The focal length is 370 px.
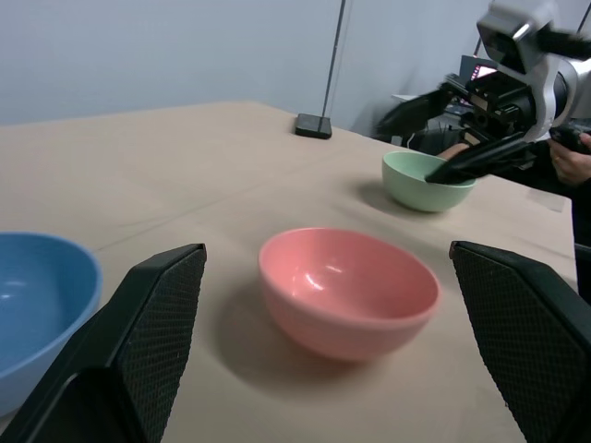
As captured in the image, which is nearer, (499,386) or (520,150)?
(499,386)

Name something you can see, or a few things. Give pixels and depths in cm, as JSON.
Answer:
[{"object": "pink bowl", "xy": [350, 289], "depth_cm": 30.8}, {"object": "green bowl", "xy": [416, 192], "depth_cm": 47.0}]

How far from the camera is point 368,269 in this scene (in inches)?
12.11

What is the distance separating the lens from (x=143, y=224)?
37.5 cm

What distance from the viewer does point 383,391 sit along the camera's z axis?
9.29 inches

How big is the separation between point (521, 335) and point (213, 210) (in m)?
0.378

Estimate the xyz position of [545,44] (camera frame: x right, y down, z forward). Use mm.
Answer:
(165, -118, 238)

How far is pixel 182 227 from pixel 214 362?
0.178 m

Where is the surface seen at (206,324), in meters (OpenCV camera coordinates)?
(-0.065, 0.074, 0.264)

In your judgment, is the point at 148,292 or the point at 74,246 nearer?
the point at 148,292

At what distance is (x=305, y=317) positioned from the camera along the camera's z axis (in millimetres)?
219

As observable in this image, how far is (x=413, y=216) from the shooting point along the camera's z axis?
480 mm

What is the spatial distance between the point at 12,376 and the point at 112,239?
195mm

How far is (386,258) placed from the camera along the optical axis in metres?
0.301

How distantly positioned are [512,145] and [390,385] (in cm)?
20.2

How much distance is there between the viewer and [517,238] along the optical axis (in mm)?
469

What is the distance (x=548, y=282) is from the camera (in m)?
0.070
